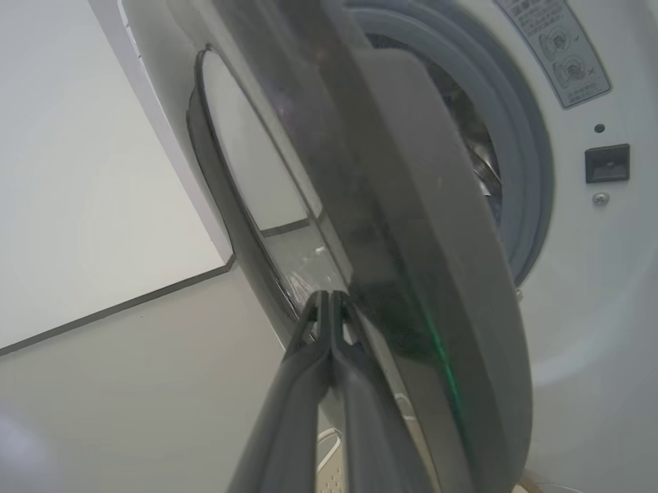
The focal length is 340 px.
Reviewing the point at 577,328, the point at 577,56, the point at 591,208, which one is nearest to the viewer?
the point at 577,56

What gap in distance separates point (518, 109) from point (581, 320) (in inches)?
6.79

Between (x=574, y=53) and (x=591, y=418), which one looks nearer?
(x=574, y=53)

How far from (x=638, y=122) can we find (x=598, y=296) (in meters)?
0.126

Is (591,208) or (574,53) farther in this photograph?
(591,208)

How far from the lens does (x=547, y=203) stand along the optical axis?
0.247m

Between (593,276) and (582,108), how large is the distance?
0.397 ft

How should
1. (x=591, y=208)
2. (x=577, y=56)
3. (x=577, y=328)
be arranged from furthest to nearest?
(x=577, y=328)
(x=591, y=208)
(x=577, y=56)

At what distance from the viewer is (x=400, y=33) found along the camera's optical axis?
0.255 metres

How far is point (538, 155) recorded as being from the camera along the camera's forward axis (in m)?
0.237

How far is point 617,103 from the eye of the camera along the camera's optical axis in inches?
7.77

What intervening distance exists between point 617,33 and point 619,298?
0.172m

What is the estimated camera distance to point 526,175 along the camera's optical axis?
0.811ft

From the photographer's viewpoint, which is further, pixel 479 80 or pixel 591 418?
pixel 591 418

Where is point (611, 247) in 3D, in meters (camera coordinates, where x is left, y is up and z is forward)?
(-0.194, -0.001, 0.234)

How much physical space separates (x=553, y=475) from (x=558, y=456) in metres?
0.038

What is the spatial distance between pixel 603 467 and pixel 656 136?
30.6 cm

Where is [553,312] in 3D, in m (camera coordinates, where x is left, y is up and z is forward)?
(-0.189, -0.056, 0.283)

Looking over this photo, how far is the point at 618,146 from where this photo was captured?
207 mm

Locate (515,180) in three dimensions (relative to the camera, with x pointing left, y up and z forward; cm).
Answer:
(-13.5, 4.8, 25.3)

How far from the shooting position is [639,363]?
9.39 inches

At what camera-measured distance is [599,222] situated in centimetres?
23.2

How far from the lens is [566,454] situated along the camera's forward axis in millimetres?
326
